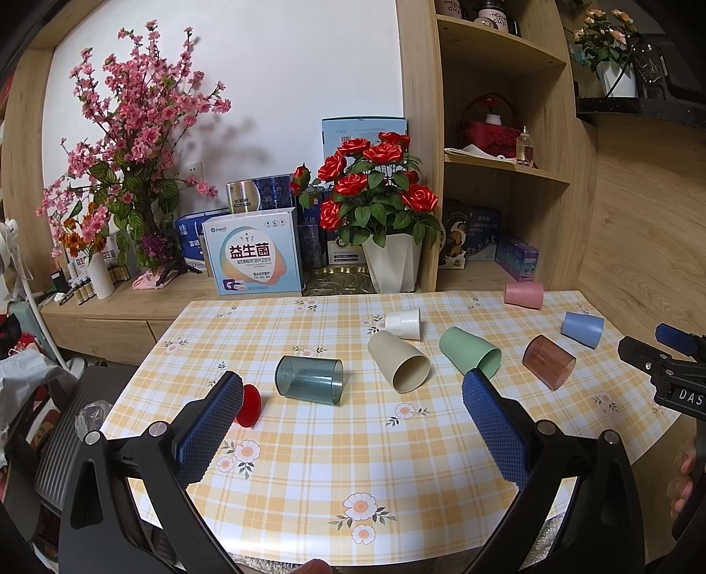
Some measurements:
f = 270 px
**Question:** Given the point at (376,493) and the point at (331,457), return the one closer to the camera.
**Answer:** The point at (376,493).

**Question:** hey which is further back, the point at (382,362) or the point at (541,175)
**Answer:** The point at (541,175).

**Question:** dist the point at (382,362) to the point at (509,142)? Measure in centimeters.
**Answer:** Approximately 77.1 centimetres.

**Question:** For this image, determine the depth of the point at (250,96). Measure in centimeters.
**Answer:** Approximately 74.3 centimetres.

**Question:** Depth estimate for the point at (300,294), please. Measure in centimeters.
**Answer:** Approximately 77.9 centimetres.

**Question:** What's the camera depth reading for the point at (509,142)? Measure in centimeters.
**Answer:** Approximately 65.2 centimetres.

